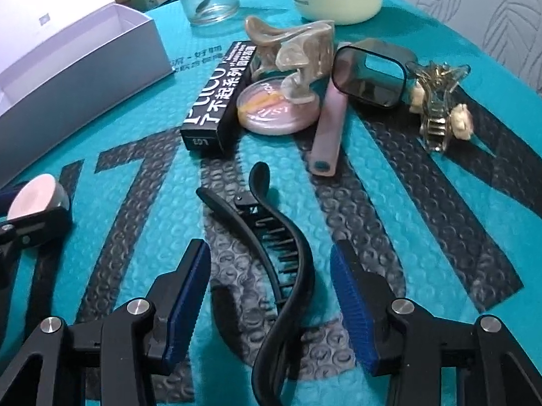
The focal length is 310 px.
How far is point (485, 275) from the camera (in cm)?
9.8
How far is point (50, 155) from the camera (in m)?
0.23
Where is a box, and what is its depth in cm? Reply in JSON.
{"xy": [69, 52], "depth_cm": 36.7}
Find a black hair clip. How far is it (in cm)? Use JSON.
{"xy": [252, 219], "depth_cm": 14.3}
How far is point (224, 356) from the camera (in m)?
0.10
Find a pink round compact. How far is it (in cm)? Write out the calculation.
Location: (264, 111)
Edge pixels: (238, 112), (319, 100)
Size in the image = √((319 − 238)² + (112 − 100)²) = 82 px
Physical size ≈ 5.1 cm
Distance from the camera = focal length × physical size ÷ size in the image = 310 × 5.1 ÷ 82 = 19.3 cm
